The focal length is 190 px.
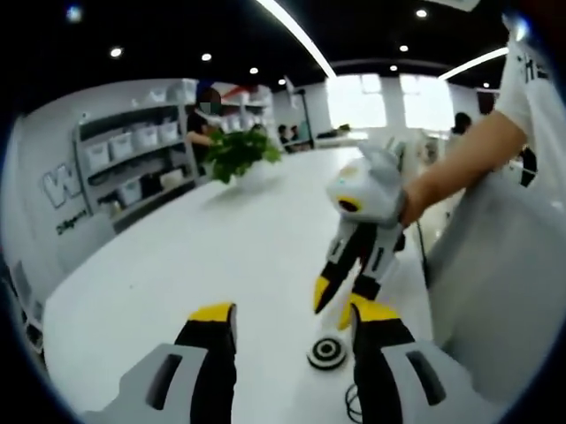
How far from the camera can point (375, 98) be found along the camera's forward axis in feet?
12.04

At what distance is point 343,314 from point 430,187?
0.21m

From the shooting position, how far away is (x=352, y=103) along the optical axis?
12.933 ft

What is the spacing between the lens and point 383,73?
3272mm

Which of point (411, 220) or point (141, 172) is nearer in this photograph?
point (411, 220)

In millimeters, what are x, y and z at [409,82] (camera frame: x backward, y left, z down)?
(-3097, -3069, -3426)

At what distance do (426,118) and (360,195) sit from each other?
17.382 ft

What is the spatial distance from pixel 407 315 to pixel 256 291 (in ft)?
0.77

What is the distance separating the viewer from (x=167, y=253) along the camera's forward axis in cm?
45.2

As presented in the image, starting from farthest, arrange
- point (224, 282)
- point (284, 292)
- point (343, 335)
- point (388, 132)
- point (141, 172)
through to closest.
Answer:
point (388, 132)
point (141, 172)
point (224, 282)
point (284, 292)
point (343, 335)

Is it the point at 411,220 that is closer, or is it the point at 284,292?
the point at 411,220

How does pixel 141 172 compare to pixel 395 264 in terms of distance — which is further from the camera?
pixel 141 172

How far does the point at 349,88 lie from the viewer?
3798mm

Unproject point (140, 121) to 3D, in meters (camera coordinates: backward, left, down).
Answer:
(-1.626, 1.935, -1.247)

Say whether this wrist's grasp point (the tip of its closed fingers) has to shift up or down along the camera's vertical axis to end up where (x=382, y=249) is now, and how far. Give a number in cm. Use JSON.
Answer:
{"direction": "up", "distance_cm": 2.5}

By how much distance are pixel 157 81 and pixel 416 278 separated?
11.367 feet

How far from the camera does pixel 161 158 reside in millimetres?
2128

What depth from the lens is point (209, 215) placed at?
65.6 cm

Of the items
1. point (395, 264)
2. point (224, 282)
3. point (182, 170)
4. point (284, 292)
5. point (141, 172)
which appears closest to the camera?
point (395, 264)

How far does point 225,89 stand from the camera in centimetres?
296.9

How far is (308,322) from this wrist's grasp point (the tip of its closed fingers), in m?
0.13

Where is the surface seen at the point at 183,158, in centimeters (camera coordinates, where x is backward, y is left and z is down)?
(-244.3, 160.7, -89.5)

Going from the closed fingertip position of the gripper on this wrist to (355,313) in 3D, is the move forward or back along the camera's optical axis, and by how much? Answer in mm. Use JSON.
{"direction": "back", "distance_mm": 24}

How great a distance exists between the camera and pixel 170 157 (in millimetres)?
2253

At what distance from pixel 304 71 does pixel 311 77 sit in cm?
45.1

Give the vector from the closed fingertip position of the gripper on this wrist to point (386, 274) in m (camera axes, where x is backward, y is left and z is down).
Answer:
(-0.047, -0.094, -0.002)

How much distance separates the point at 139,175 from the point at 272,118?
3187mm
